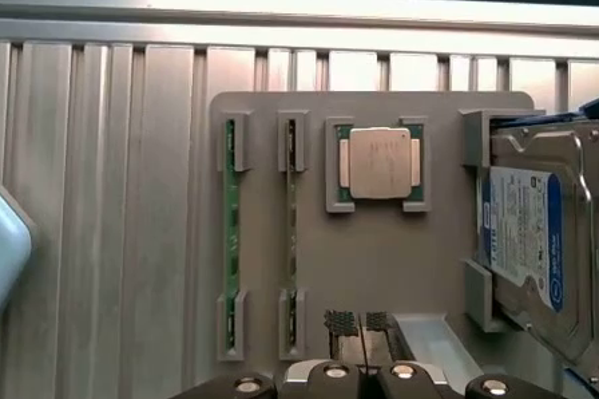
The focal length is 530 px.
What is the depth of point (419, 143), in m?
0.325
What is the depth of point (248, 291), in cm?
32.7
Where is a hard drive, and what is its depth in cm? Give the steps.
Position in the image: (570, 257)
Edge pixels: (571, 369), (575, 116)
Size in pixels = √((575 - 571)² + (369 - 116)²) = 253 px
Real size ≈ 10.2 cm
Depth = focal length × real size / size in pixels = 530 × 10.2 / 253 = 21.4 cm
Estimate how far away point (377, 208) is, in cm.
33.3
